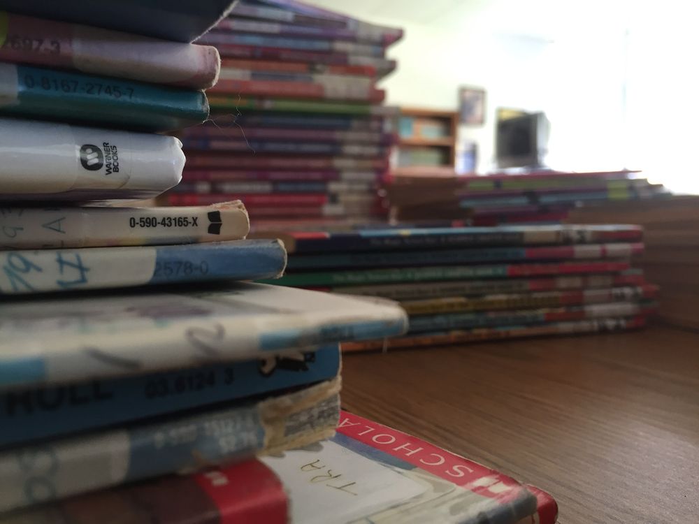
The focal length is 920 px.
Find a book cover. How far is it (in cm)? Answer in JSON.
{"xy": [455, 238], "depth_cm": 44.3}
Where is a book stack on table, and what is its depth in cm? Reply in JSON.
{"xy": [482, 278], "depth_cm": 45.3}
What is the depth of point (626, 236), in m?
0.488
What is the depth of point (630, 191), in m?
0.559
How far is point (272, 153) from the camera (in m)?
0.631
